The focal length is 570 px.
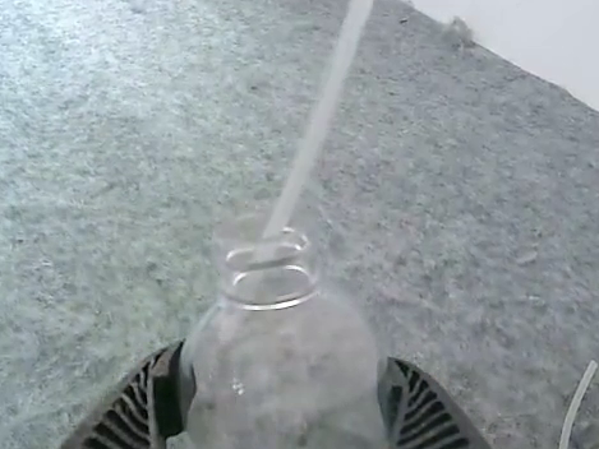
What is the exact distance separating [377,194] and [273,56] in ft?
0.59

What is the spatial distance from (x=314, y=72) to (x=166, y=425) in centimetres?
38.4

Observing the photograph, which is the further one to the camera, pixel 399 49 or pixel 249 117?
pixel 399 49

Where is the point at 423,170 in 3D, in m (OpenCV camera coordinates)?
(0.080, -0.035, 0.374)

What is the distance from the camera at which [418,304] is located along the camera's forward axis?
289 millimetres

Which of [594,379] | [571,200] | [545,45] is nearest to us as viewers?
[594,379]

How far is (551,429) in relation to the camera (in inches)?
9.67

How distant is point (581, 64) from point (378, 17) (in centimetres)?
18.4

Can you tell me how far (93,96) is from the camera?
0.40 meters

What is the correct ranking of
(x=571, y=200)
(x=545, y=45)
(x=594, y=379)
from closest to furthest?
(x=594, y=379) < (x=571, y=200) < (x=545, y=45)

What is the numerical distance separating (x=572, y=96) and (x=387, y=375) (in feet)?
1.39

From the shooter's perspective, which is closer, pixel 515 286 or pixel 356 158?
pixel 515 286

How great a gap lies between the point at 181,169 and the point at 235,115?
0.07 metres

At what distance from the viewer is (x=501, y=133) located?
41.6 cm

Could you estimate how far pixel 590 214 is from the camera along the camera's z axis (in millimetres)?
359

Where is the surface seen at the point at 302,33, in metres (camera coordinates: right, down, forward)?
(0.002, -0.164, 0.503)

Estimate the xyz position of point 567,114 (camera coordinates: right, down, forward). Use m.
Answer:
(0.206, -0.084, 0.444)

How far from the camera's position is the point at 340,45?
0.49 metres

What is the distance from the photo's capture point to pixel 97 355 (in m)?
0.25

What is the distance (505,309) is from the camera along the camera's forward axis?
293mm

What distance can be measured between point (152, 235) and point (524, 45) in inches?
14.07

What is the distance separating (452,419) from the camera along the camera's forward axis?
0.10 metres

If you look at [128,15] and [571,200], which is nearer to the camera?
[571,200]
